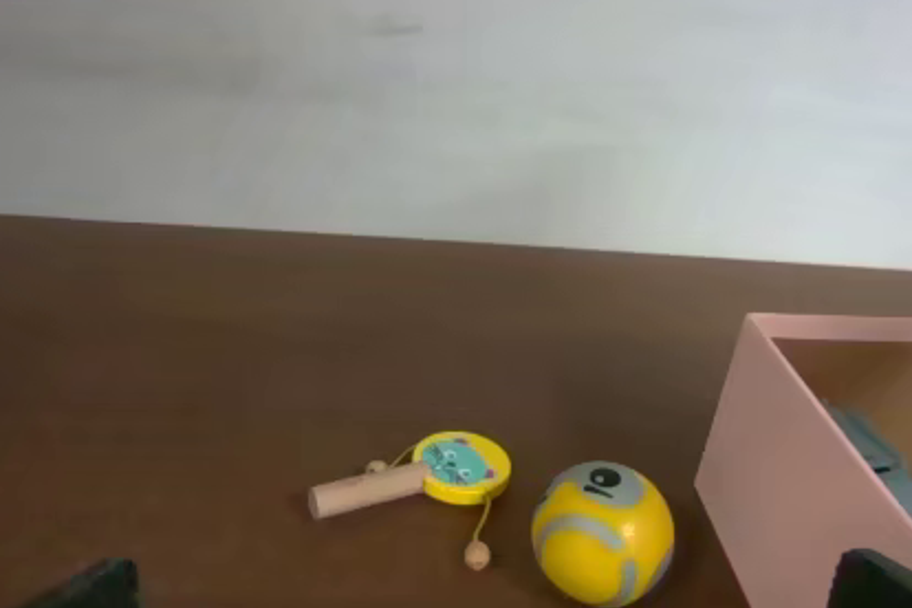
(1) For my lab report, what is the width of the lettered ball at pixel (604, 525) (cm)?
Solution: Around 5.6 centimeters
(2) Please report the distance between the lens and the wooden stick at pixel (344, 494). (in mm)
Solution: Around 325 millimeters
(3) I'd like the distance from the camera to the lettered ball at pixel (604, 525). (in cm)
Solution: Around 27.3 centimeters
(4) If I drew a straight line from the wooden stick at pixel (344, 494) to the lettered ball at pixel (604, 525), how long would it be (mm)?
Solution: Around 122 millimeters
